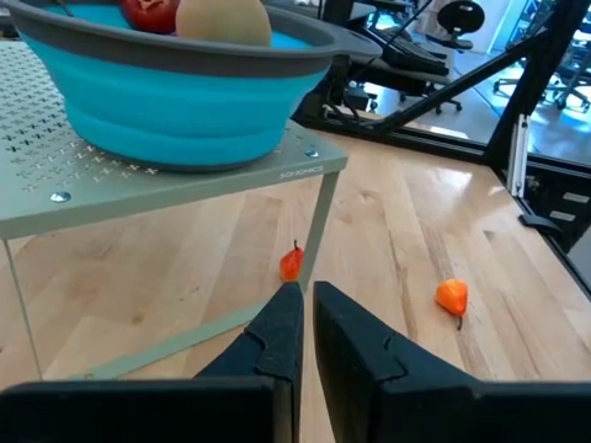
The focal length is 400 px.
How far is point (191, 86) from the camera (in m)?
0.181
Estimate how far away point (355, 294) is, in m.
0.401
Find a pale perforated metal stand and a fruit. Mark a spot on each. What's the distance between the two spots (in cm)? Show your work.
Pale perforated metal stand: pixel (58, 186), depth ≈ 20.8 cm
Fruit: pixel (213, 20), depth ≈ 20.8 cm
Difference across the image ≈ 11.9 cm
Depth difference = 20.8 - 20.8 = 0.0 cm
Distance = √(difference across the image² + depth difference²) = √(11.9² + 0.0²) = 11.9 cm
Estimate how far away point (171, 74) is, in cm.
17.5
